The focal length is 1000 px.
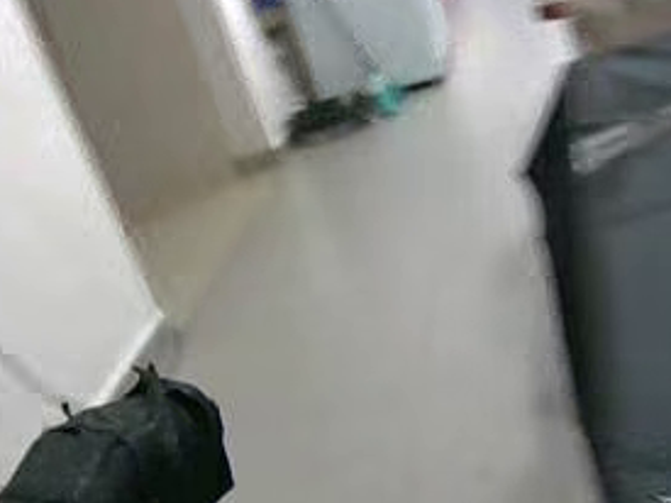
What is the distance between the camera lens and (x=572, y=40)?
1069 millimetres

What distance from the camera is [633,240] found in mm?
447

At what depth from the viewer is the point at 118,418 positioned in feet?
0.30

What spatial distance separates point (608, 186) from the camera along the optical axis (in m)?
0.52

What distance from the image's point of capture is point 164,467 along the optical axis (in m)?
0.09

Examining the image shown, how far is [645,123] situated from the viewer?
0.58 meters

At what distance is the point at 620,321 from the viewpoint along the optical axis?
0.39m

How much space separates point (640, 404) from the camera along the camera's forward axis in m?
0.33
